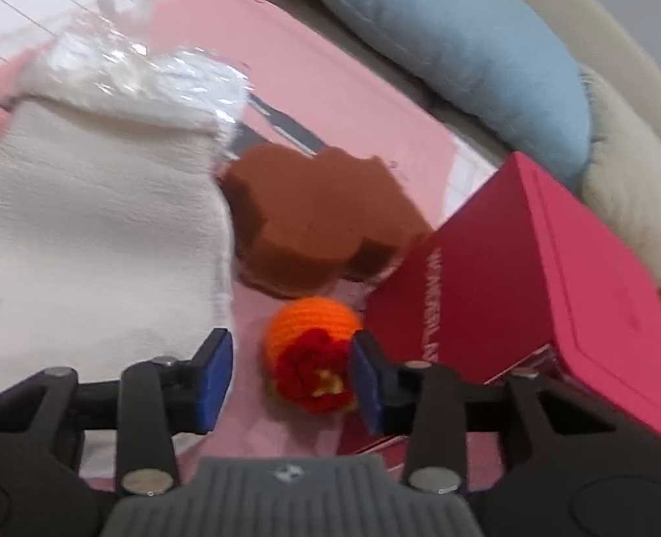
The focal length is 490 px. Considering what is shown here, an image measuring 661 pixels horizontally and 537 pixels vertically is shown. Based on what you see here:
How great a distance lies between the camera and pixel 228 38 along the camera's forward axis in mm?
355

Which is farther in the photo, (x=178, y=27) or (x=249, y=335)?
(x=178, y=27)

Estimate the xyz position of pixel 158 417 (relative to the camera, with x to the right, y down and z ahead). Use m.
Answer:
(-0.027, 0.025, 0.074)

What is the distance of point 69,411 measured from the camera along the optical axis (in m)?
0.07

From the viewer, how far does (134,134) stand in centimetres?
17.6

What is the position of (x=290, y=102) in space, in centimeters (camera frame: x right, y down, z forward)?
(-2.9, -12.2, 34.5)

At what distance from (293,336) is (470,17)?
0.47m

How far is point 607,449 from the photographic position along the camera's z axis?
61mm

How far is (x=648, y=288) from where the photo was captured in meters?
0.20

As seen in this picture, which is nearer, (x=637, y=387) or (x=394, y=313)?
(x=637, y=387)

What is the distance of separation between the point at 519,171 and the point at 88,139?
173 mm

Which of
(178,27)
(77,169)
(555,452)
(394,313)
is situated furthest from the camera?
(178,27)

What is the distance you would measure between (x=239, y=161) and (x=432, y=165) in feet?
0.74

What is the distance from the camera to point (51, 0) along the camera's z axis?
26.5cm

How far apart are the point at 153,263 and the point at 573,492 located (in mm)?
170

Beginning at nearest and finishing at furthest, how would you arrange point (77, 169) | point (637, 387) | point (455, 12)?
1. point (637, 387)
2. point (77, 169)
3. point (455, 12)

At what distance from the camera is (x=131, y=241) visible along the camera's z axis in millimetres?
181

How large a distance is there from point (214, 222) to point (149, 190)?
3.0 centimetres

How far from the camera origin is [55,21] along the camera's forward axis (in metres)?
0.26

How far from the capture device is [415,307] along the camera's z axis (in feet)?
0.69

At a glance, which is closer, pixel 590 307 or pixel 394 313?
pixel 590 307

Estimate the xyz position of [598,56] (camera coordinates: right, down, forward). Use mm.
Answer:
(680, -506, 1000)

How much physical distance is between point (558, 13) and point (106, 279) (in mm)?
1197
